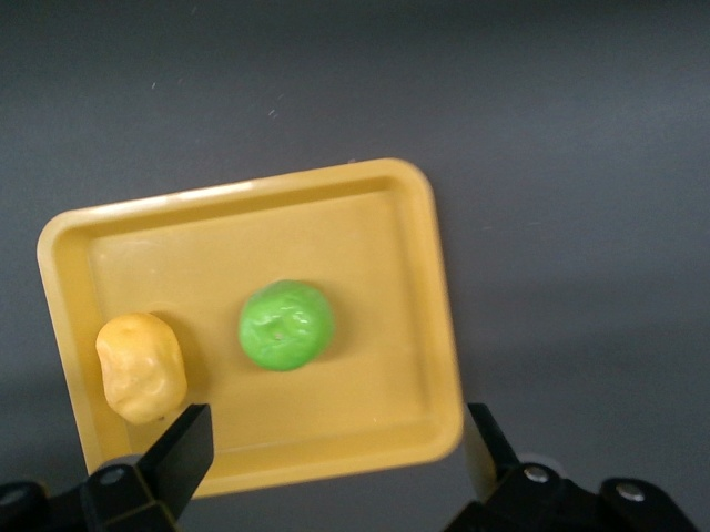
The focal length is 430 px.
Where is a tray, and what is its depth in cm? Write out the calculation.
Location: (348, 229)
Opposite edges: (228, 185), (277, 483)
Size in pixels = sqrt((277 - 228)^2 + (483 - 185)^2) = 302 px
Real size: about 26.4 cm
Distance from the camera = focal length * real size / size in pixels = 430 * 26.4 / 302 = 37.6 cm
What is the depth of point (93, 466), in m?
0.37
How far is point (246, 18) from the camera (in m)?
0.36
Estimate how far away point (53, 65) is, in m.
0.37
